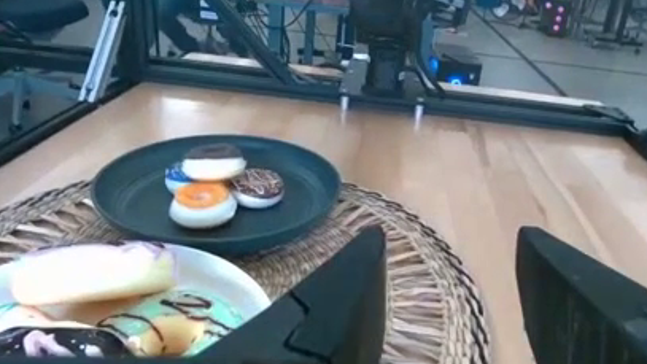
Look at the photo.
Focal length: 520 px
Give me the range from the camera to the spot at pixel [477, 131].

70.6 cm.

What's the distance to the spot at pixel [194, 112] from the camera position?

68.7 cm.

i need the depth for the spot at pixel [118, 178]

45.2 cm.

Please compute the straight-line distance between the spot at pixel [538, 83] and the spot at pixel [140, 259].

316.3 cm.

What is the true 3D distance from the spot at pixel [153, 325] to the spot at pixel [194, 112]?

44.4 cm.

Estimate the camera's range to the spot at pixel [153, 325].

28.1 cm.

